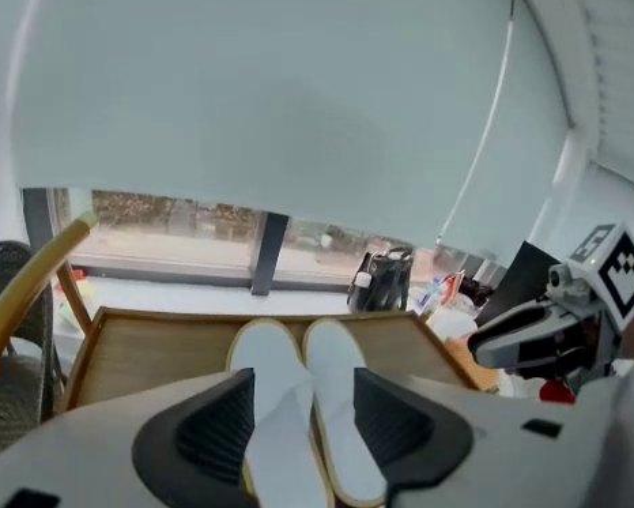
| farther item, the point at (348, 305) vs the point at (248, 338) | the point at (348, 305) |
| the point at (319, 401)/the point at (361, 283) farther from lens | the point at (361, 283) |
| distance camera to the point at (402, 146) | 26.6 inches |
